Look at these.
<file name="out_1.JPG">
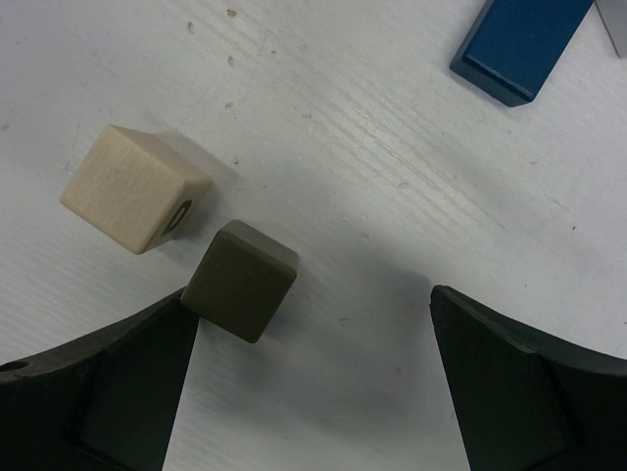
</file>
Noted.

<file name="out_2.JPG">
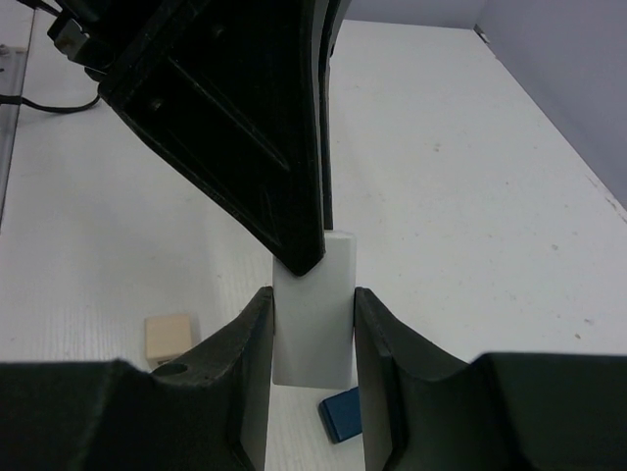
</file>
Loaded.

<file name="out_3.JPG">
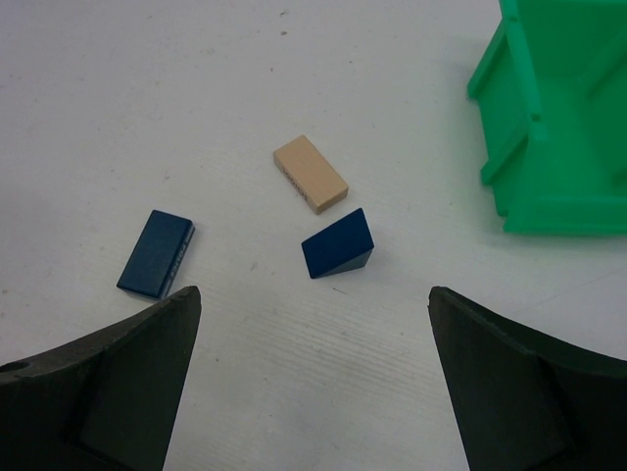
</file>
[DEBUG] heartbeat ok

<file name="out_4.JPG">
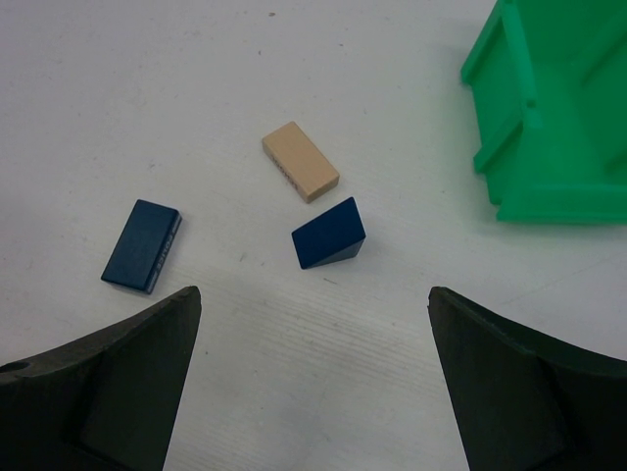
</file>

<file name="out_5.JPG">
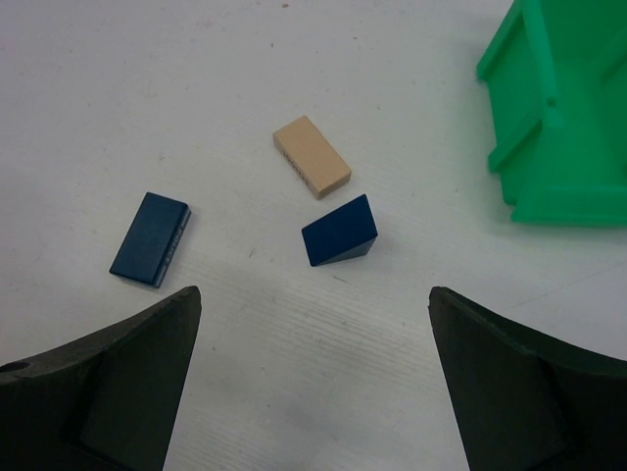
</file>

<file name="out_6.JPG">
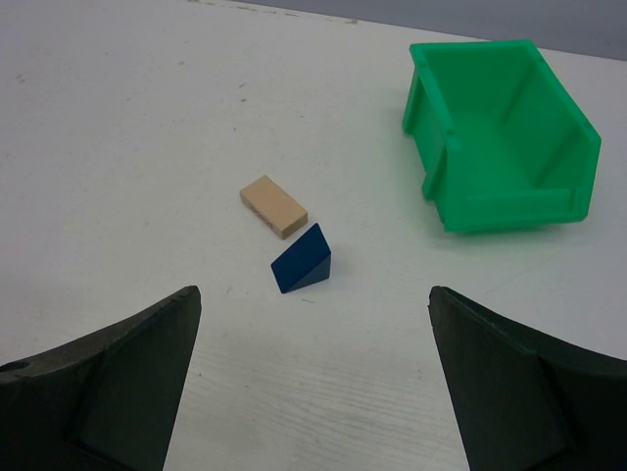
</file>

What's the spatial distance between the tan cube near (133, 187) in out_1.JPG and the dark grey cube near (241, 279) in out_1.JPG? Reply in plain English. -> I'd say 4.2 centimetres.
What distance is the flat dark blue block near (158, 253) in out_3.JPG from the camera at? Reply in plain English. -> Approximately 25.8 centimetres.
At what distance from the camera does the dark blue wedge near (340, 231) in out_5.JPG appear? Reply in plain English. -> Somewhere near 24.7 centimetres.
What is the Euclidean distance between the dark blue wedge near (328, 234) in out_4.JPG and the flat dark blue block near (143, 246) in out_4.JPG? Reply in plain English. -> The distance is about 12.1 centimetres.
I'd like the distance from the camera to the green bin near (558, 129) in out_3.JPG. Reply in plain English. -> 33.3 centimetres from the camera.
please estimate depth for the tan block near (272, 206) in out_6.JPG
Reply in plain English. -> 32.8 centimetres.
